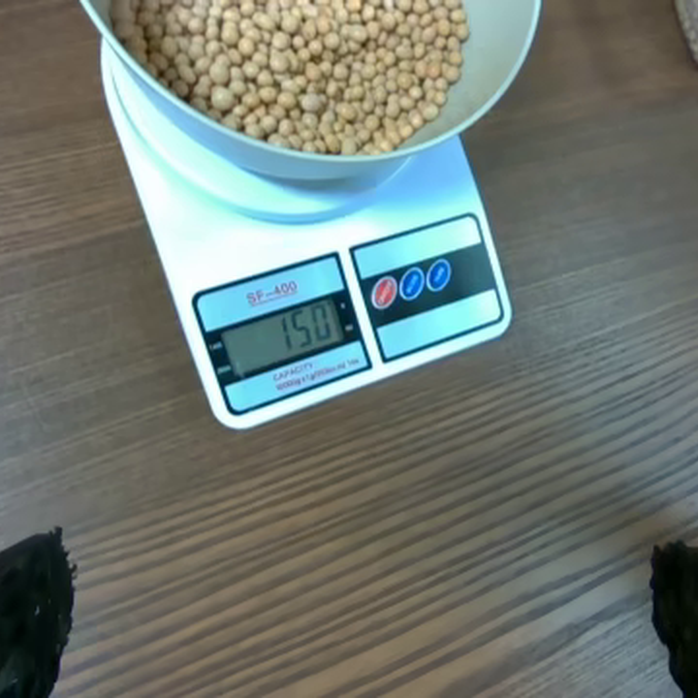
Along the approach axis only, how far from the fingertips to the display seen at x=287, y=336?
~18.3 cm
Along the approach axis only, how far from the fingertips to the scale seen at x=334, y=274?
~20.1 cm
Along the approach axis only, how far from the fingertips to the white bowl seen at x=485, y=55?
~21.1 cm
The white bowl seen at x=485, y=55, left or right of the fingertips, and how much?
right 4.4 cm
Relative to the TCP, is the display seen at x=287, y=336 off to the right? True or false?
false
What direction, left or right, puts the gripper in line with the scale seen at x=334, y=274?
left
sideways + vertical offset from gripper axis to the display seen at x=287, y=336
left 4.0 cm, down 4.5 cm
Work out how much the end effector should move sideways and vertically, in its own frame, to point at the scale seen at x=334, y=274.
left 2.0 cm, down 2.3 cm
